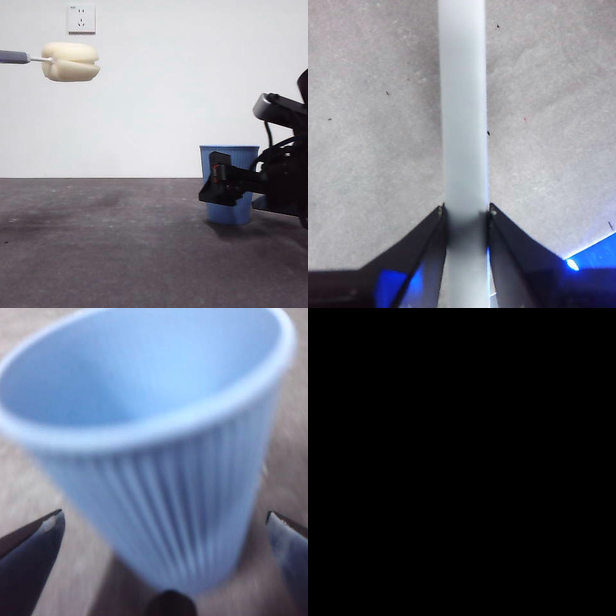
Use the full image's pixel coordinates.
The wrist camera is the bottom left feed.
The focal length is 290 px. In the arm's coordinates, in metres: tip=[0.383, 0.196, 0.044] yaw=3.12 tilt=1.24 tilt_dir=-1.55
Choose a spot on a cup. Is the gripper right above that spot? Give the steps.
Cup: at (149, 436)
Spot straight below the gripper: (173, 551)
Gap right in the image ≈ 0.007 m (measured in the arm's xy plane; from this camera angle, the point appears left of the landing spot)
Gap up in the image ≈ -0.042 m (measured in the arm's xy plane; from this camera angle, the point appears above the landing spot)
Image right, in the arm's axes = (cos(yaw), sin(yaw)) = (cos(3.12), sin(3.12)) = (-1.000, 0.022)
Image up, in the arm's axes = (-sin(yaw), cos(yaw)) = (-0.022, -1.000)
Move = gap right * image right + gap up * image up = 0.007 * (-1.000, 0.022) + (-0.042) * (-0.022, -1.000) = (-0.006, 0.042) m
Goal = tip + move = (0.383, 0.196) + (-0.006, 0.042) = (0.377, 0.238) m
Length of the move = sqrt((-0.006)^2 + 0.042^2) = 0.042 m
Lined up (within 0.02 m)? 0.042 >= 0.02, so no
